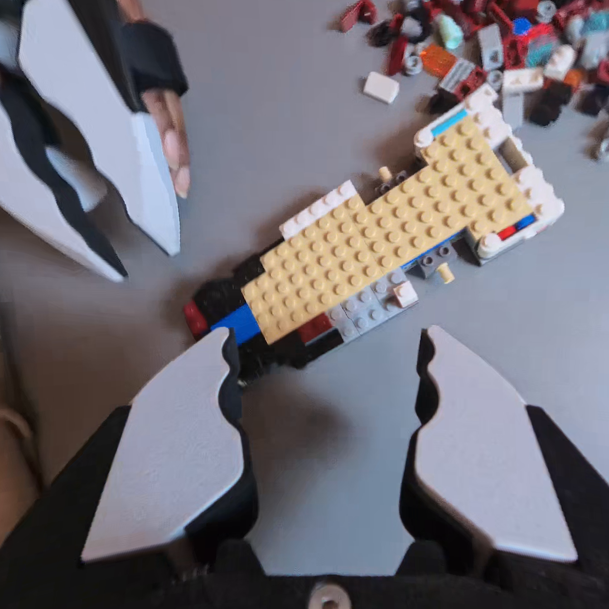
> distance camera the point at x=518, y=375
15.6 centimeters
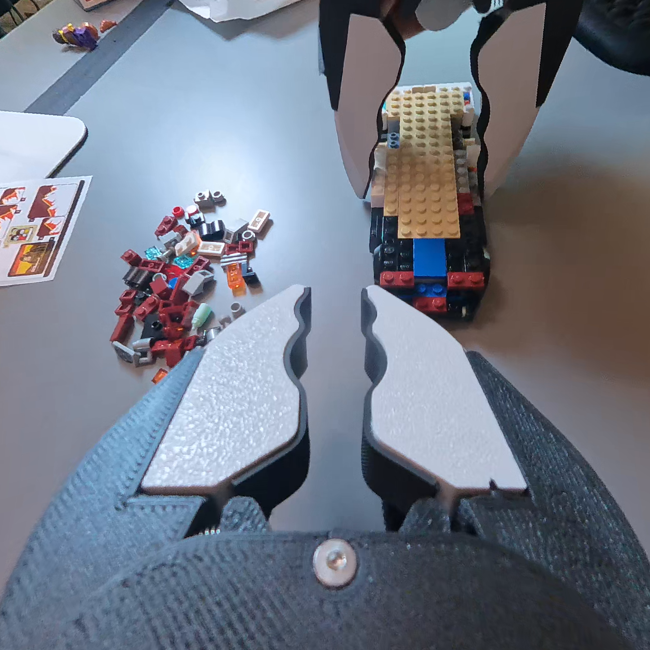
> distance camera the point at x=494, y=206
21.5 centimeters
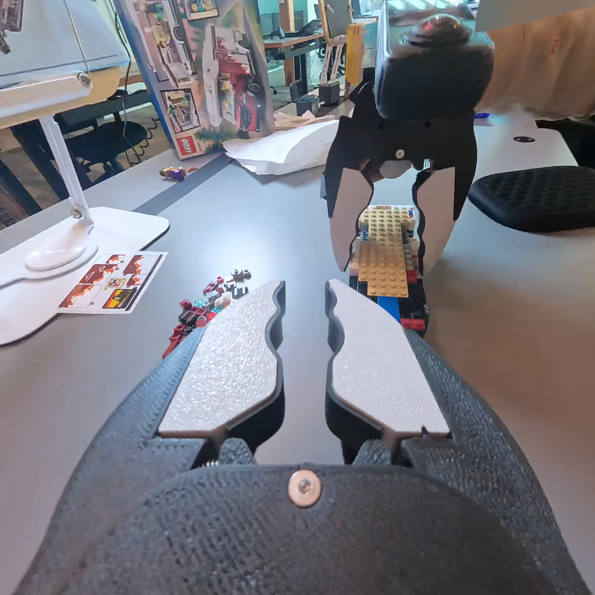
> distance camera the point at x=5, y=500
16.7 centimeters
